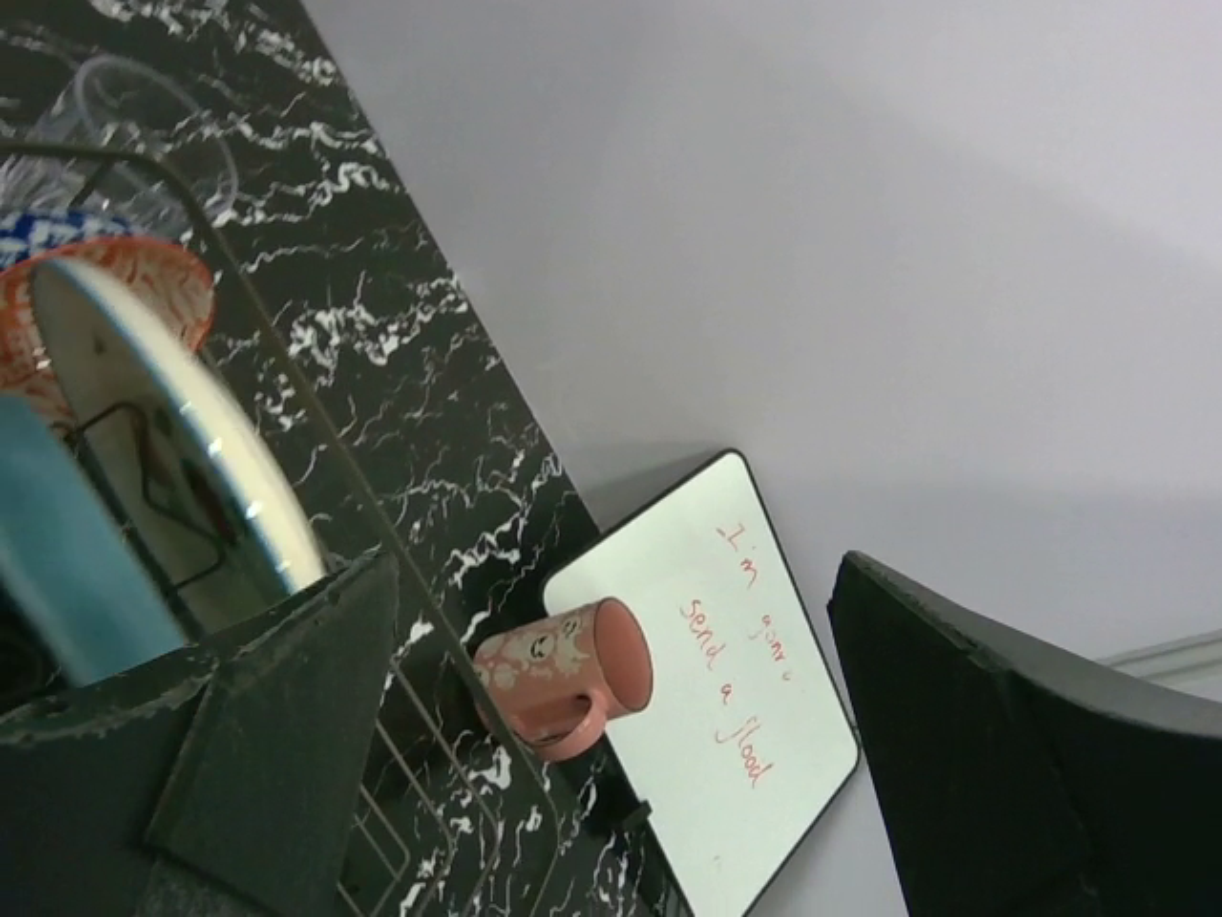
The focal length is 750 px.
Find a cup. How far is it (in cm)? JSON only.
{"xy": [566, 673], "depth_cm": 51.8}
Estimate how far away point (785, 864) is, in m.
0.794
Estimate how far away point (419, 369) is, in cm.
67.1
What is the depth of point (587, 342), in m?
0.798
